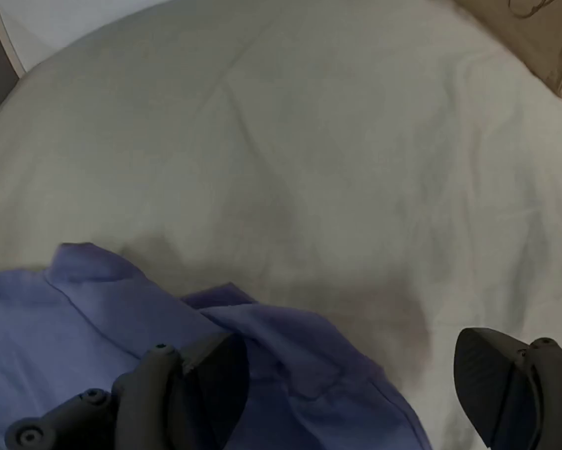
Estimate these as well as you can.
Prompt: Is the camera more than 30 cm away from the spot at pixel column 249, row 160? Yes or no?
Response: no

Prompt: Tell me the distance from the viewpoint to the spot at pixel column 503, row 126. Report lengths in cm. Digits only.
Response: 17.5

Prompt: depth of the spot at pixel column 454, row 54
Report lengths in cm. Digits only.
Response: 24.4

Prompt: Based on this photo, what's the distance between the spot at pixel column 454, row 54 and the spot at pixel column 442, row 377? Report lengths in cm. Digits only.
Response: 33.3

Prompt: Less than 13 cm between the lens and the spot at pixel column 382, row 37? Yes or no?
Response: no

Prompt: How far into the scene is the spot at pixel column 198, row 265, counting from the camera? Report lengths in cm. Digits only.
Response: 16.1

